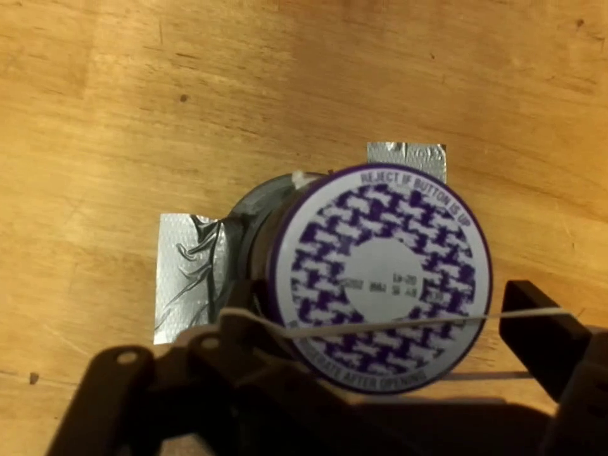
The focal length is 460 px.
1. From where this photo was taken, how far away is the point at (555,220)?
11.4 inches.
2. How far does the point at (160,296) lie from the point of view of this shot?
10.0 inches.
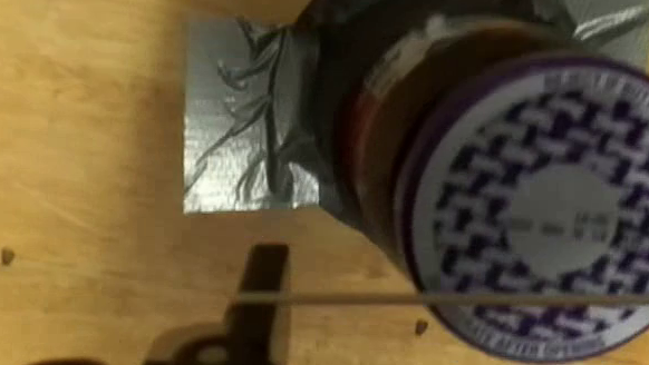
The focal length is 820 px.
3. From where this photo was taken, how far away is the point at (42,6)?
10.8 inches.
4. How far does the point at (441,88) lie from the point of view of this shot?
6.4 inches.
